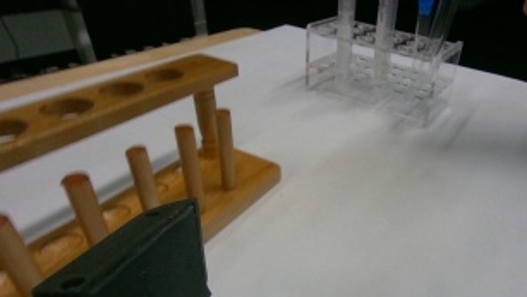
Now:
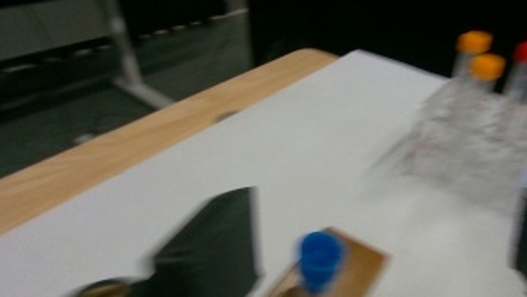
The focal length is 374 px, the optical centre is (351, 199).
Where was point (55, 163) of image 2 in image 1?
[6, 87]
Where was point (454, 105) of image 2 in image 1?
[336, 25]
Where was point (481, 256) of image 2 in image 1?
[354, 131]
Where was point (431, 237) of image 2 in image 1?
[316, 122]
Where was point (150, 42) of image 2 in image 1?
hidden
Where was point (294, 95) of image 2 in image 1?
[225, 48]
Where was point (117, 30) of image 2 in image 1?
[85, 42]
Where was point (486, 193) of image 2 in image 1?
[366, 95]
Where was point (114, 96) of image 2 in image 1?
hidden
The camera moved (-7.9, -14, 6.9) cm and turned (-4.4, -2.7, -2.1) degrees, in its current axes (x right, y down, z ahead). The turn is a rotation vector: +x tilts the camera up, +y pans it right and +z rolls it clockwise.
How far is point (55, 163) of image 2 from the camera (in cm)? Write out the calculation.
Match in image 1: (6, 87)
Lens distortion: small
Without the rotation = (6, 87) rotated by (4.4, 2.7, 2.1) degrees = (33, 48)
Parallax in y = 48 - 163 = -115 px
Pixels from centre = 48 - 199 = -151 px
Depth = (focal length · move down - pixels from centre · move ahead) / parallax = (374 · (-14) - (-151) · 6.9) / (-115) = (-5236 - (-1041.9)) / (-115) = -4194.1 / (-115) = 36.5 cm
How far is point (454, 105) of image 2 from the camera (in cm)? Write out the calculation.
Match in image 1: (336, 25)
Lens distortion: small
Without the rotation = (336, 25) rotated by (4.4, 2.7, 2.1) degrees = (361, -11)
Parallax in y = -11 - 105 = -116 px
Pixels from centre = -11 - 199 = -210 px
Depth = (focal length · move down - pixels from centre · move ahead) / parallax = (374 · (-14) - (-210) · 6.9) / (-116) = (-5236 - (-1449)) / (-116) = -3787 / (-116) = 32.6 cm
